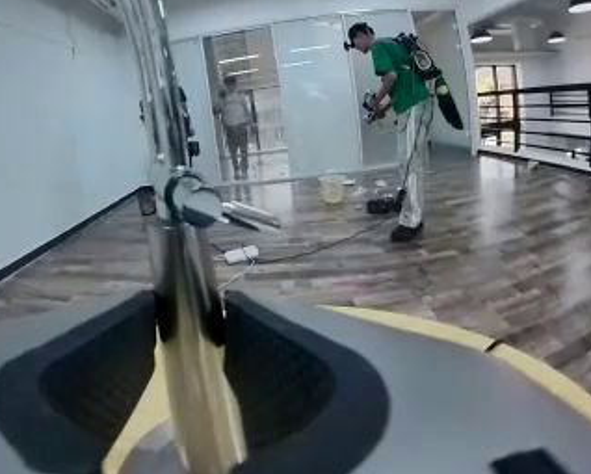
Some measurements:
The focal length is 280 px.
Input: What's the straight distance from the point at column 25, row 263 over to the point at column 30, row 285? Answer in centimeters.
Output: about 47cm
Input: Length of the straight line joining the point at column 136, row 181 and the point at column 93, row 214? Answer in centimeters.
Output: about 138cm
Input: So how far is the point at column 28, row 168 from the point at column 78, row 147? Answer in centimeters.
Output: about 88cm
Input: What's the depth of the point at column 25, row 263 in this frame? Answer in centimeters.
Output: about 180cm
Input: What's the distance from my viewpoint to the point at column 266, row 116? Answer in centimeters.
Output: about 418cm
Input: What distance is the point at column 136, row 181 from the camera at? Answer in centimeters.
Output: about 411cm
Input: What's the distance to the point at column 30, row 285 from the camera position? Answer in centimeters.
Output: about 158cm
